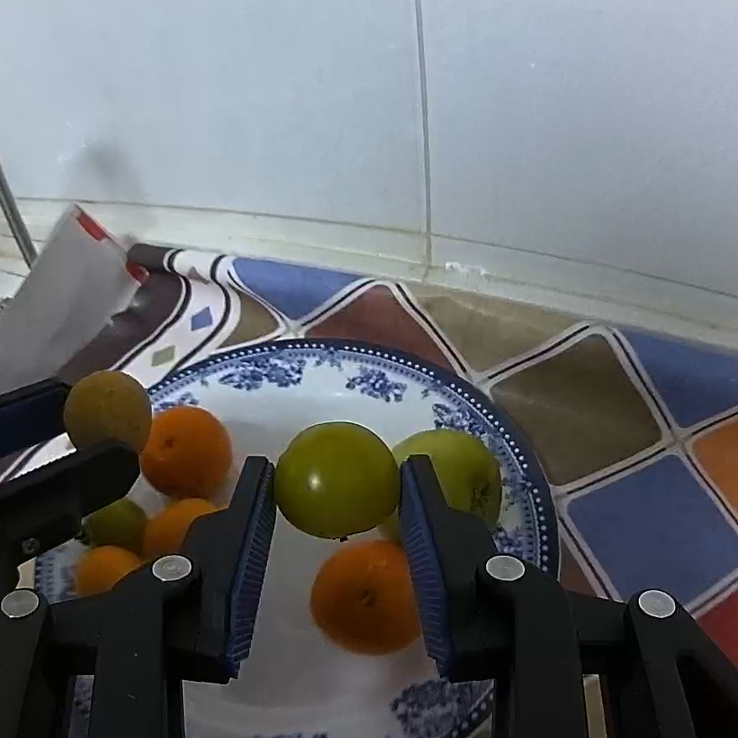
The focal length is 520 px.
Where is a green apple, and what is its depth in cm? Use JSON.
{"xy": [466, 467], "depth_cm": 16.9}
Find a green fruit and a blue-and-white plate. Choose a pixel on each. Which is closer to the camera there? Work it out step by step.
Green fruit: pixel (336, 478), depth ≈ 11.3 cm
Blue-and-white plate: pixel (317, 721), depth ≈ 13.7 cm
Depths: 11.3 < 13.7
Closer: green fruit
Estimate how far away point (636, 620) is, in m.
0.061
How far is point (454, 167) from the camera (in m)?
0.232
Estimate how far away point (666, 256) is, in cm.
20.6
